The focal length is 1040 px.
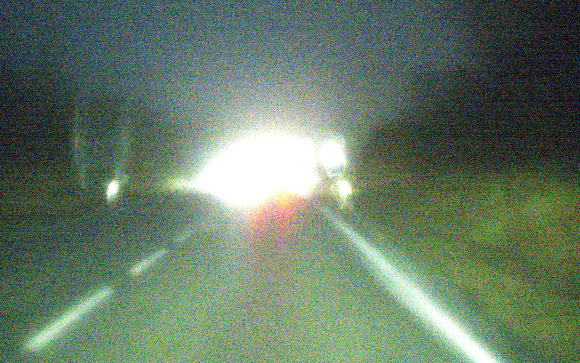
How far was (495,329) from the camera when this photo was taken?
10.1m

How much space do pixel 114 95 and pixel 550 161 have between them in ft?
90.8

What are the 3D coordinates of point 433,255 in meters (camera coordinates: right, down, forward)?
(2.57, 1.36, 18.31)

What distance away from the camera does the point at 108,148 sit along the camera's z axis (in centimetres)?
5219

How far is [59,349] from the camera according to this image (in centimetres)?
870

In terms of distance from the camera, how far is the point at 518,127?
1269 inches

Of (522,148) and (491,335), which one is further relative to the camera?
(522,148)

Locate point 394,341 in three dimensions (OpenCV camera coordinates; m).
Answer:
(0.95, 1.45, 9.25)

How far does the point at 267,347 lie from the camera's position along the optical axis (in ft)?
28.8

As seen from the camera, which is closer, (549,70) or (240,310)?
(240,310)

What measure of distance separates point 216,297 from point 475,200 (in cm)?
2210

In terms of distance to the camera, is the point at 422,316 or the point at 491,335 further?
the point at 422,316

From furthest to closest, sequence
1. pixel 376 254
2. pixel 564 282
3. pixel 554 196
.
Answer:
pixel 554 196
pixel 376 254
pixel 564 282

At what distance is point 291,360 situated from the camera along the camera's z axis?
8.23 metres

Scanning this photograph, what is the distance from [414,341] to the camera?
918 cm

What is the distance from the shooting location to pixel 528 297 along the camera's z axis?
12.8 metres

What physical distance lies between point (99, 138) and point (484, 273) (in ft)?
127

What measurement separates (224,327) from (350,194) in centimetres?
3274

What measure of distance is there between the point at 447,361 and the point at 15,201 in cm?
2971

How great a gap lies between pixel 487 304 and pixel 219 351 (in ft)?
14.2

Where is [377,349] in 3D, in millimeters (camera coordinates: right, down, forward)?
(751, 1436, 8710)

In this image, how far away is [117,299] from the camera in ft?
38.8

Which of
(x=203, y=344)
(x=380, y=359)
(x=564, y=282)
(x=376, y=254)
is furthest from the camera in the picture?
(x=376, y=254)
